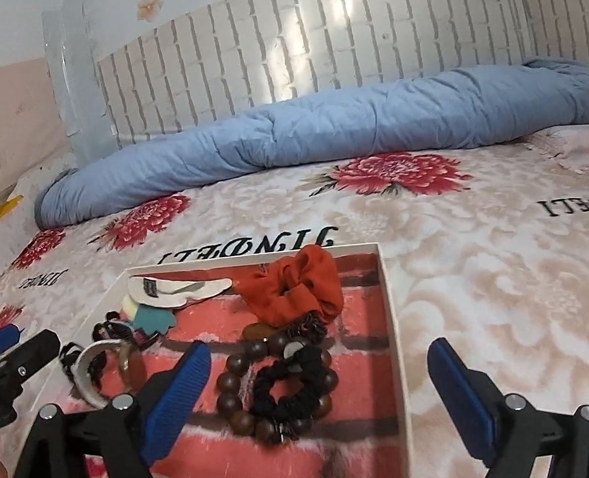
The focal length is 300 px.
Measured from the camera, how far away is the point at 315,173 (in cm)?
62.7

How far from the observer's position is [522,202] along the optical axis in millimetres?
342

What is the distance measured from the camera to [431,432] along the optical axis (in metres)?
0.14

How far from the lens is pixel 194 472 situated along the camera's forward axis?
14.9 centimetres

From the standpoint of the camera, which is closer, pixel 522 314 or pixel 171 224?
pixel 522 314

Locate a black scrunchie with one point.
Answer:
(293, 384)

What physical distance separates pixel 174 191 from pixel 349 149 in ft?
1.53

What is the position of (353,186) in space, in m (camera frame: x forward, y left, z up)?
(0.511, -0.103, 0.094)

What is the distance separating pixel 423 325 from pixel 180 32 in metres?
1.25

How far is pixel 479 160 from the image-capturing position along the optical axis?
526 millimetres

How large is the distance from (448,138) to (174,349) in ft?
2.19

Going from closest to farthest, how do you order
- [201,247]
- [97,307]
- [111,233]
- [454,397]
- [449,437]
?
[454,397] → [449,437] → [97,307] → [201,247] → [111,233]

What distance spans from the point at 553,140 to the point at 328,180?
1.825 feet

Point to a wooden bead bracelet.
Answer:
(239, 389)

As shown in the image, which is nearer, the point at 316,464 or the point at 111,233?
the point at 316,464

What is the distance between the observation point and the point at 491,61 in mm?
813

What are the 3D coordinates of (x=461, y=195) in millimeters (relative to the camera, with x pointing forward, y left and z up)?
(396, -250, 69)

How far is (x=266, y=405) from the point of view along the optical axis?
0.17 m

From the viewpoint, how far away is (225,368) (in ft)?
0.76
